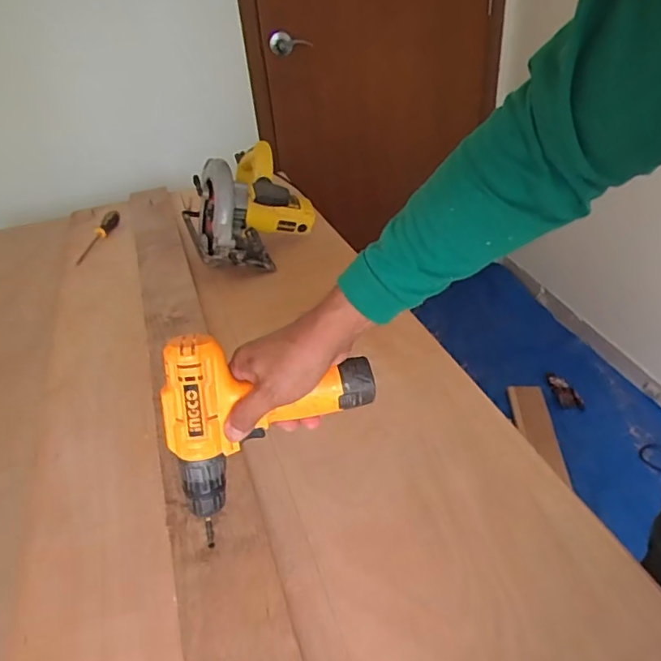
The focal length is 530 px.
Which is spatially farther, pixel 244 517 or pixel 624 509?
pixel 624 509

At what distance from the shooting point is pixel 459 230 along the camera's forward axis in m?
0.416

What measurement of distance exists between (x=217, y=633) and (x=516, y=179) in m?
0.471

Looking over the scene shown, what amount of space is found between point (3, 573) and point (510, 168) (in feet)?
2.133

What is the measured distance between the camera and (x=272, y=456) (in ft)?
2.238

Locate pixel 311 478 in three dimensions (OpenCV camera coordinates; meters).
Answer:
(-0.024, 0.182, 0.657)

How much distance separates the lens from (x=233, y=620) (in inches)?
19.73

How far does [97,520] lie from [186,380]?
0.250 m

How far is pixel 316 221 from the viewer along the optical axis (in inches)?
45.65

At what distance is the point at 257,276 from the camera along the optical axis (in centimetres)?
105.0

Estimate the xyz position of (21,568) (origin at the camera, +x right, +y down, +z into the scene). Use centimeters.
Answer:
(-33.5, 25.8, 58.2)

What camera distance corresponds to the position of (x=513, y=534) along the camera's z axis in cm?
56.7

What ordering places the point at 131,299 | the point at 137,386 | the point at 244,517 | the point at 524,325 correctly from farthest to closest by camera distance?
the point at 524,325 → the point at 131,299 → the point at 137,386 → the point at 244,517

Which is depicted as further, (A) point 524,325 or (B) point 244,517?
(A) point 524,325

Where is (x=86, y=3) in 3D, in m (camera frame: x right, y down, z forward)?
(-0.401, -0.538, 0.866)

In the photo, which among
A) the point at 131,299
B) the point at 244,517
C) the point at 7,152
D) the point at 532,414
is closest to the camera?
the point at 244,517

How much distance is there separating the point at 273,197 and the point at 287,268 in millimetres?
145

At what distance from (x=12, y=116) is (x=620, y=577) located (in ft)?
4.253

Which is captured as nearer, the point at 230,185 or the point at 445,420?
the point at 445,420

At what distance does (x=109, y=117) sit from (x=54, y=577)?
116.6 cm

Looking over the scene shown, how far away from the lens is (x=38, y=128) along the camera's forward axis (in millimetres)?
1208

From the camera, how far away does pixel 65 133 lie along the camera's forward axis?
1.290 meters

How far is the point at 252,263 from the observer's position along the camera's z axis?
1.076 meters
